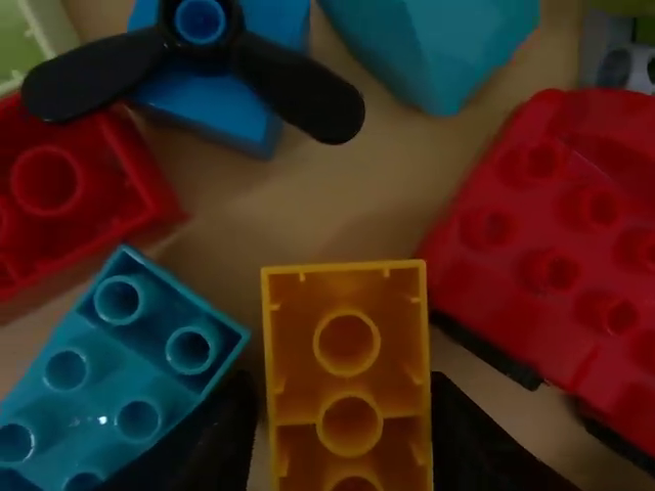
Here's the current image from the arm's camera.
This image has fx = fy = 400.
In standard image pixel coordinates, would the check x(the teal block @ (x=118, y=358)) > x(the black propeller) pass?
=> No.
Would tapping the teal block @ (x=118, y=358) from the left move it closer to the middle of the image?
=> Yes.
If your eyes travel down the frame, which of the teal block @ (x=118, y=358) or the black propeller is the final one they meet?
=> The teal block.
